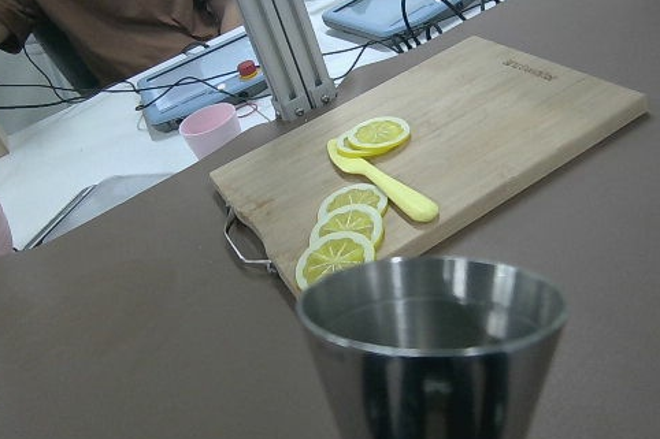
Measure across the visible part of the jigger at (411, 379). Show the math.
Real size ≈ 3.8 cm
Opposite edges: (321, 379), (544, 379)
Size in pixels = 544 − 321 = 223 px
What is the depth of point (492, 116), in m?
0.567
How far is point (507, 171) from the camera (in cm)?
49.7
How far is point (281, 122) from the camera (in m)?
0.689
